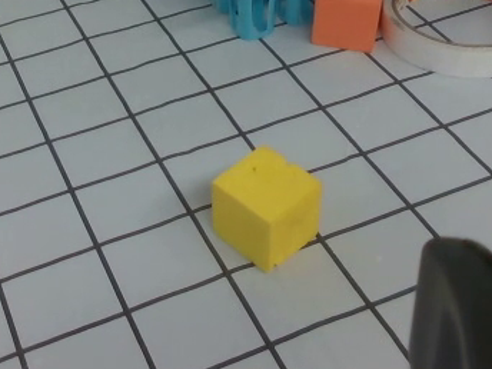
A point further along the ray from the tape roll past the yellow cube near (266, 198) lies on which side of the yellow cube near (266, 198), left or right? Answer: left
Which is horizontally closer to the right edge of the image, the tape roll or the yellow cube near (266, 198)? Answer: the tape roll
